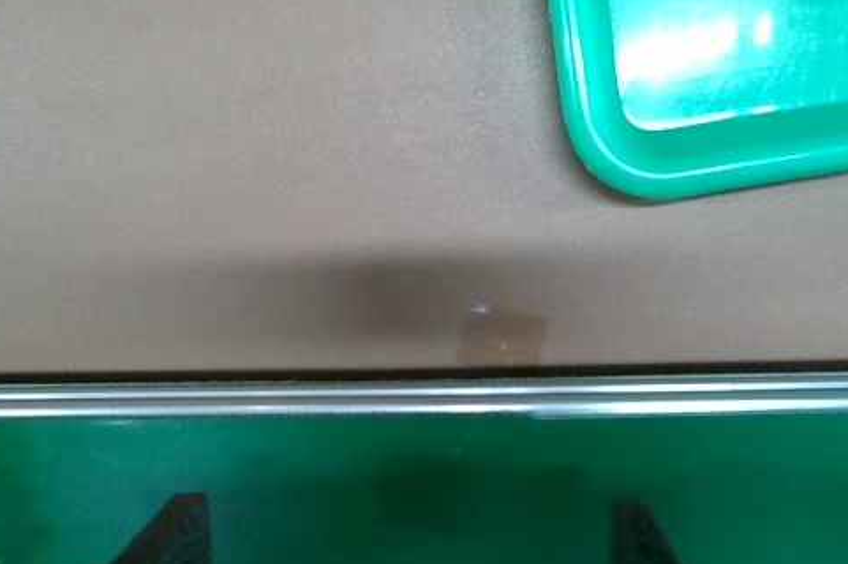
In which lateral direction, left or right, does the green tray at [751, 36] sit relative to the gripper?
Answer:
To bring the tool in line with the green tray at [751, 36], nudge it right.
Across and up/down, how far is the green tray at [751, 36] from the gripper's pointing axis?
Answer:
The alignment correction needed for the green tray at [751, 36] in the tool frame is 0.108 m to the right and 0.128 m up.
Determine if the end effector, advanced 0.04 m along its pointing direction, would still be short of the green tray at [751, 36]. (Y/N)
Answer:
Y
